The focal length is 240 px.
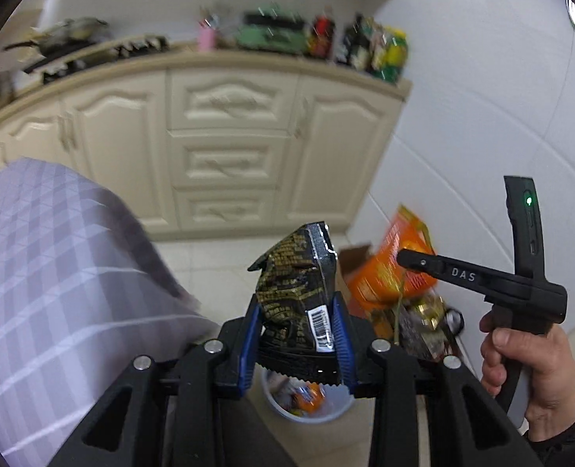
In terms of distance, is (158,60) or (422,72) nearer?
(158,60)

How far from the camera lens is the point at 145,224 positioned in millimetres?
899

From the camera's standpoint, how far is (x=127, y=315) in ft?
0.379

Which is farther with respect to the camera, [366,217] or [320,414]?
[366,217]

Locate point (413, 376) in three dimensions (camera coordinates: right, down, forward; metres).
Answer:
(0.041, 0.046, 0.061)

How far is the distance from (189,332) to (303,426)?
69.1 cm

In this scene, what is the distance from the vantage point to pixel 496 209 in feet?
1.512

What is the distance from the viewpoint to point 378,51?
0.686 metres

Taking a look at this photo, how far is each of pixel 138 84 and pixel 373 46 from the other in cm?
84.5

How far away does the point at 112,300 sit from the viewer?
0.359 feet

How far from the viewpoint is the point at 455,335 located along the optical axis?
1.893 ft

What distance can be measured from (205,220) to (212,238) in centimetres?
12.3

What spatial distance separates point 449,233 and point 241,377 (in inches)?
30.29

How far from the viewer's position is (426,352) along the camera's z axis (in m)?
0.563

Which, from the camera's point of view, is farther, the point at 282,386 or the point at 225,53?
the point at 282,386

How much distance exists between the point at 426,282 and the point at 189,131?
91.1 cm

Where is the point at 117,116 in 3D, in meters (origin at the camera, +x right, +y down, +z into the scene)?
(-0.540, -0.374, 0.557)

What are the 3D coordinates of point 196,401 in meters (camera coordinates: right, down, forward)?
(-0.025, 0.046, 0.051)

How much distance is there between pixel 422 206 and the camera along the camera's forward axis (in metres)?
0.744

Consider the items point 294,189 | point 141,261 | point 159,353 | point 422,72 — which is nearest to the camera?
point 159,353

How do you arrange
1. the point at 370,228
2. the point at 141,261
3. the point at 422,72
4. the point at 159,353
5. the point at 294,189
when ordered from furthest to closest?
1. the point at 370,228
2. the point at 294,189
3. the point at 422,72
4. the point at 141,261
5. the point at 159,353

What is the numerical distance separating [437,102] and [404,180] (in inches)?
12.80

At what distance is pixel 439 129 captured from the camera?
0.614 meters
